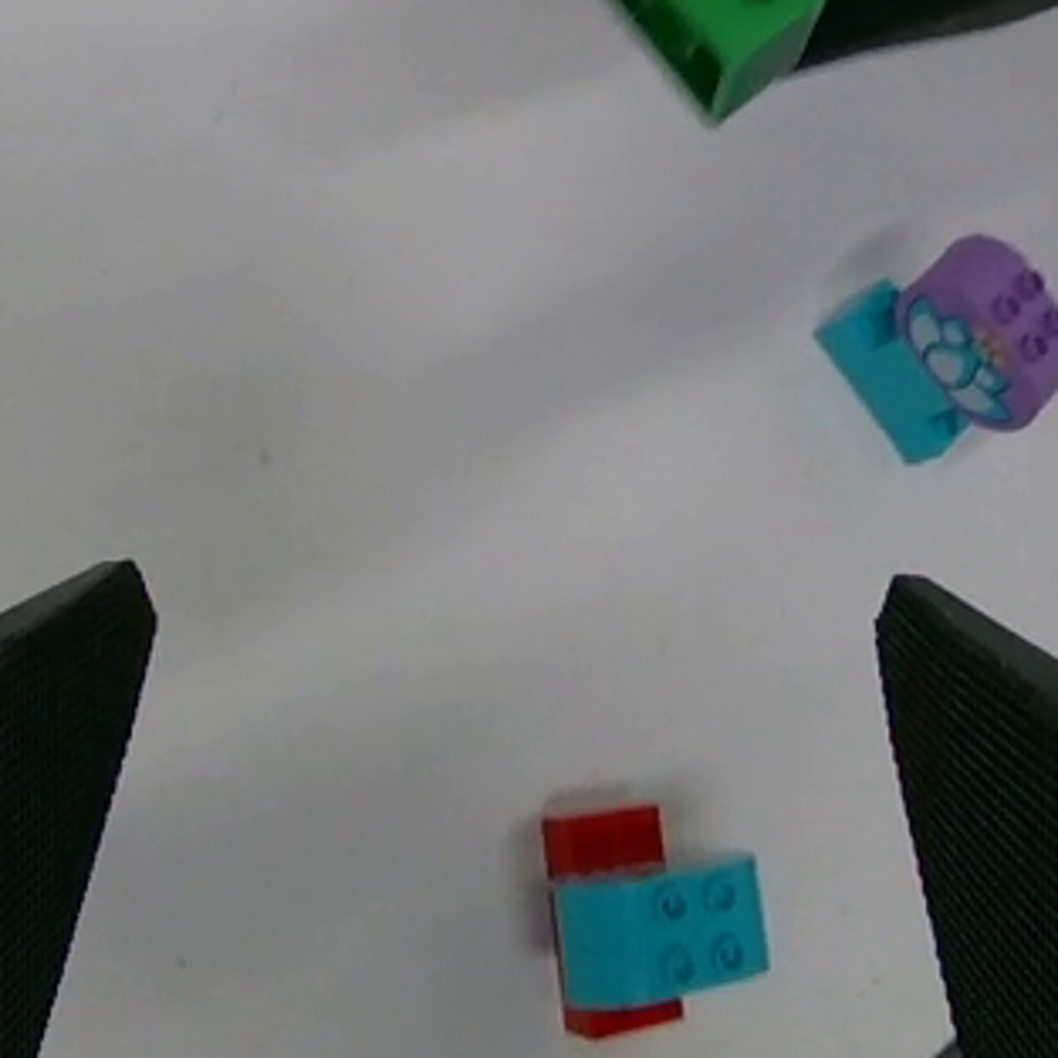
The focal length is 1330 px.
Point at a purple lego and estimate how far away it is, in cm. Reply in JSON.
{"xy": [981, 319], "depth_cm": 43.7}
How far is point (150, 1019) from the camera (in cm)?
34.6
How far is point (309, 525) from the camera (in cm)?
39.6
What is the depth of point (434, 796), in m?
0.394
